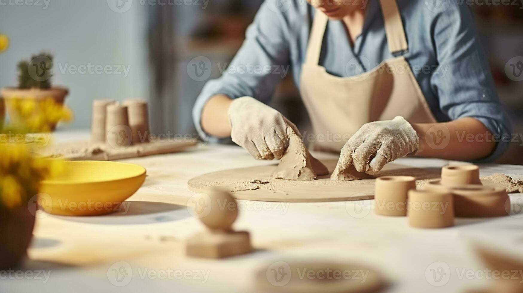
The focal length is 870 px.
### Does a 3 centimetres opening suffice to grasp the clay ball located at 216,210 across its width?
No

